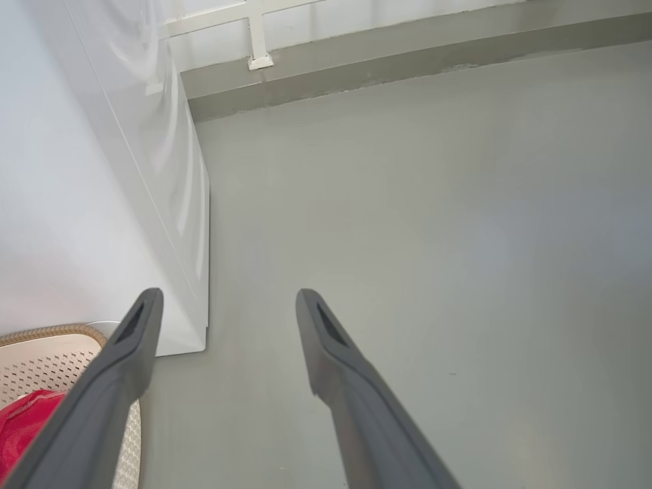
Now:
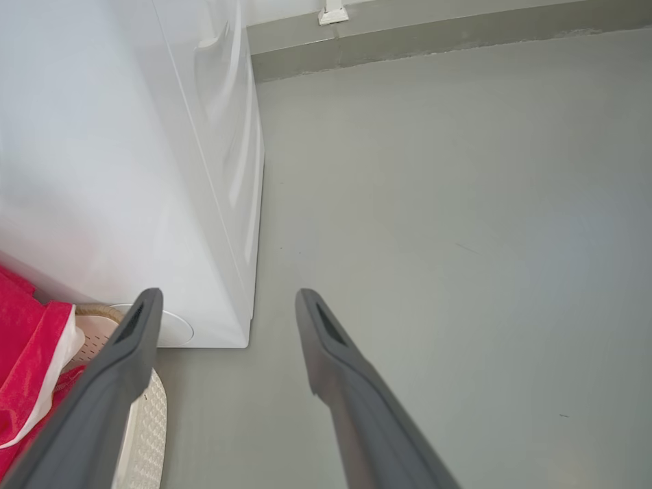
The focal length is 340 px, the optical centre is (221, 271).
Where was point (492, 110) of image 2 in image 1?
[392, 137]
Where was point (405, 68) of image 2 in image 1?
[323, 105]
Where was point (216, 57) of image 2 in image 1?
[157, 120]
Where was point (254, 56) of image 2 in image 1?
[192, 100]
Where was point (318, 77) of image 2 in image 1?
[252, 115]
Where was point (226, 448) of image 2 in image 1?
[193, 436]
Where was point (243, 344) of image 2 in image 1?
[201, 349]
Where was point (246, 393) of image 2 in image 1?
[207, 389]
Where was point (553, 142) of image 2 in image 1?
[438, 161]
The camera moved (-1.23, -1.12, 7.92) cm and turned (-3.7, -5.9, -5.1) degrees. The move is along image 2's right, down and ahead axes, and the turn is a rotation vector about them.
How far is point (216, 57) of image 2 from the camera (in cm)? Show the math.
Same point in image 1: (157, 120)
Lens distortion: small
With the camera's turn undone = (157, 120) rotated by (3.7, 5.9, 5.1) degrees = (206, 91)
Parallax in y = 91 - 57 = 34 px
Pixels from centre = 91 - 271 = -180 px
Depth = (focal length * move down - pixels from centre * move ahead) / parallax = (340 * (-1.12) - (-180) * 7.92) / 34 = (-380.8 - (-1425.6)) / 34 = 1044.8 / 34 = 30.7 cm
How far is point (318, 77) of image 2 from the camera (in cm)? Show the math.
Same point in image 1: (252, 115)
Lens distortion: small
With the camera's turn undone = (252, 115) rotated by (3.7, 5.9, 5.1) degrees = (305, 90)
Parallax in x = 305 - 318 = -13 px
Pixels from centre = 305 - 221 = 84 px
Depth = (focal length * move right - pixels from centre * move ahead) / parallax = (340 * (-1.23) - 84 * 7.92) / (-13) = (-418.2 - 665.28) / (-13) = -1083.48 / (-13) = 83.3 cm
